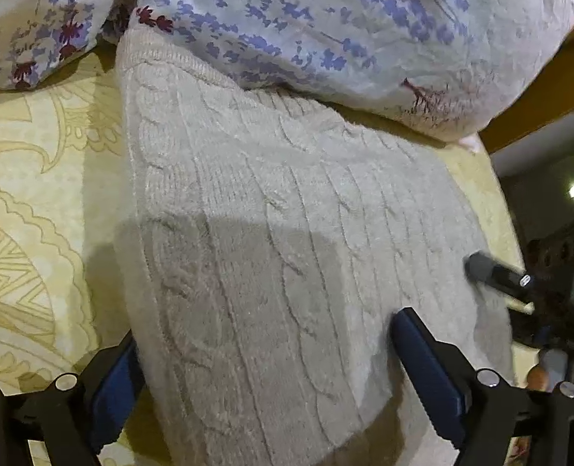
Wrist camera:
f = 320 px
For this image, determine the depth of the point at [104, 257]. Roughly is fine.
roughly 103 mm
For this image, determine the depth of the folded sweater near [281, 254]. Roughly is fine.
roughly 96 mm
For this image, determine the depth of the point at [452, 412]. Roughly is fine.
roughly 69 mm
For this image, determine the depth of the point at [296, 275]. Roughly is fine.
roughly 97 mm
For this image, determine the depth of the point at [353, 462]. Roughly is fine.
roughly 85 mm
